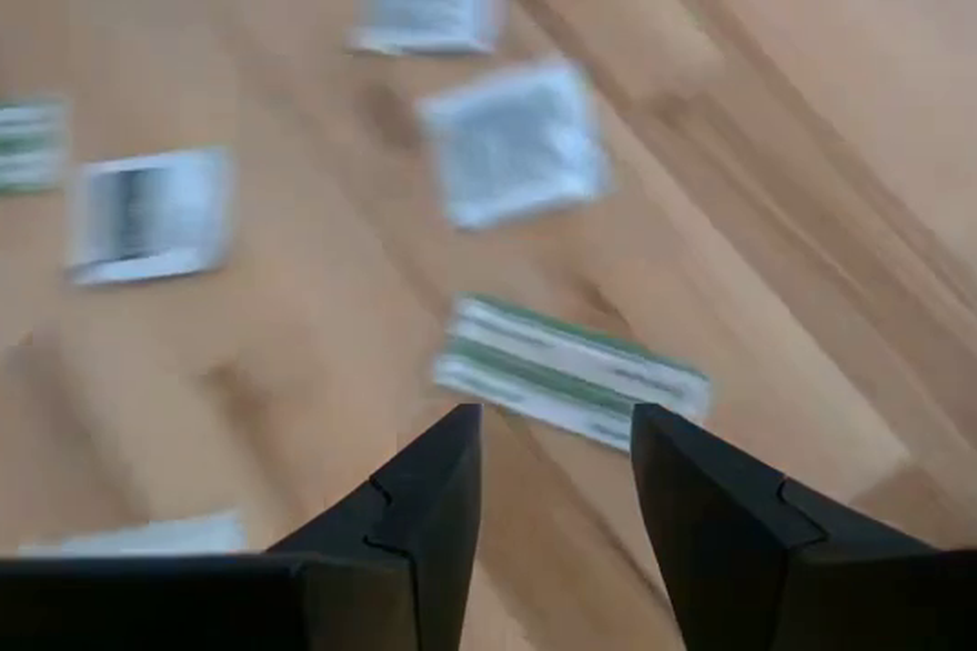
how wide the square sachet is, in millimetres? Leave out the unit.
Answer: 61
Compute the depth of the square sachet in camera coordinates. Report lengths in millimetres. Leave out the unit.
Answer: 217
In this picture, how far from the camera is the pale-green oblong wrapper, in millimetres? Leave out the unit.
Answer: 206
